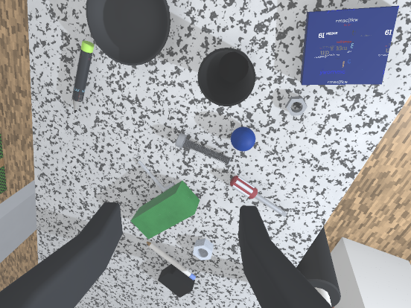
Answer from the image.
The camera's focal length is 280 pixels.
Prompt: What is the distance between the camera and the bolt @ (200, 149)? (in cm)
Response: about 47.4 centimeters

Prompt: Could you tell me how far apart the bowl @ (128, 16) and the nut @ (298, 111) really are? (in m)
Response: about 0.295 meters

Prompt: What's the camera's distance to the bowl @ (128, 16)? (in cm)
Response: about 41.2 centimeters

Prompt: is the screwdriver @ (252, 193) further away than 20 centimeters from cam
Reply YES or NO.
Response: YES

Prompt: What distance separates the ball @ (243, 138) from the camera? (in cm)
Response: about 42.6 centimeters

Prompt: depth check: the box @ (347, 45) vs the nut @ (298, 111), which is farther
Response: the nut

